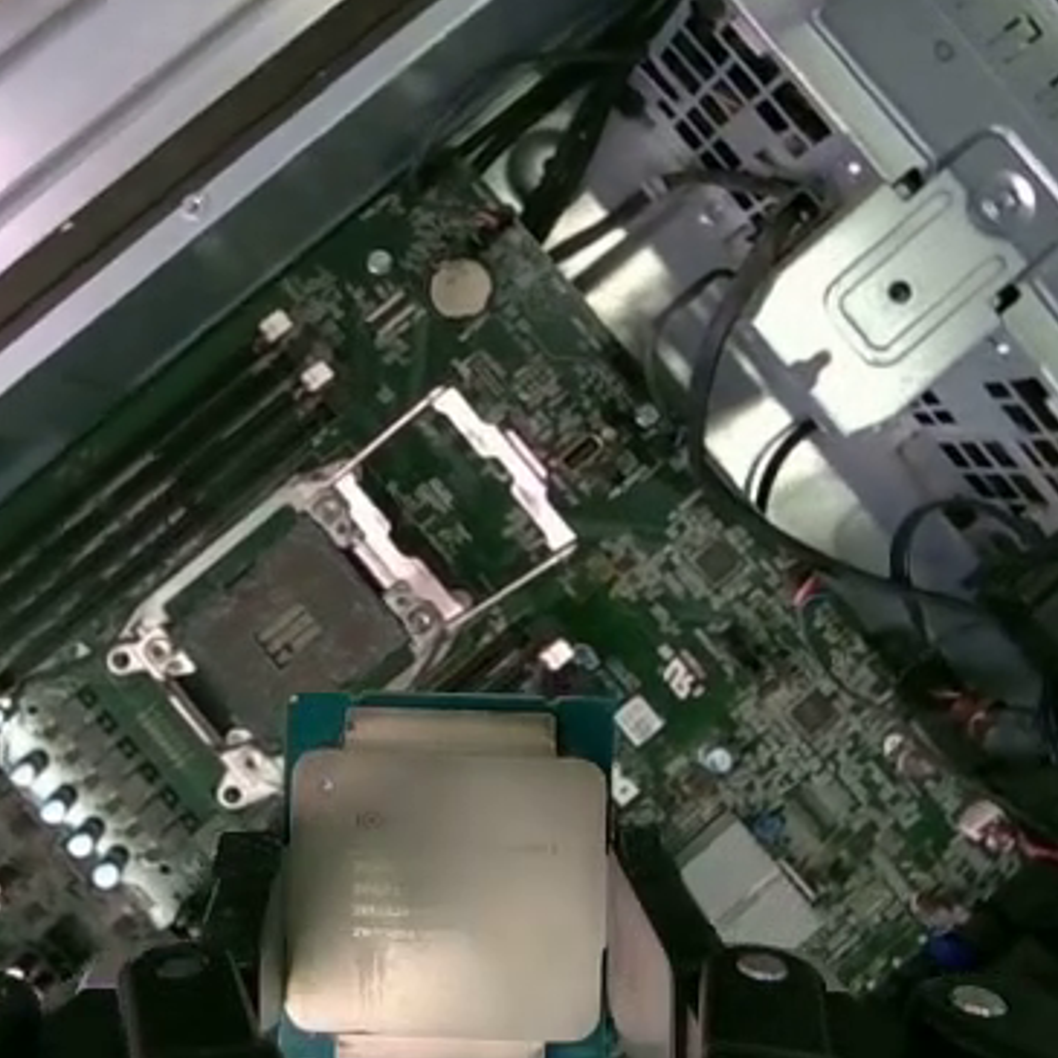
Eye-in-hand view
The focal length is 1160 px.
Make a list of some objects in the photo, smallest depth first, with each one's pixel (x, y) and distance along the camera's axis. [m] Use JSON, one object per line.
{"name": "black cable", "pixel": [775, 239], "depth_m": 0.311}
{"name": "black cable", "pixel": [905, 534], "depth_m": 0.367}
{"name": "black cable", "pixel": [633, 207], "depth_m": 0.395}

